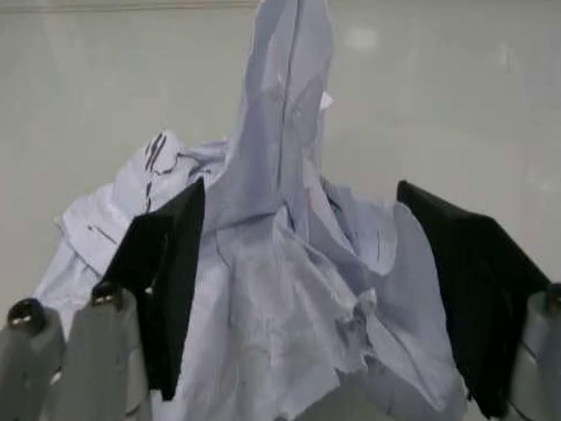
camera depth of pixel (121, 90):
10 in
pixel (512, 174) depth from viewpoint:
7 in
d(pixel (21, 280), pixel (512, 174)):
9 in
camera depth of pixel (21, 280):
6 in
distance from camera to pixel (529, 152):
7 in
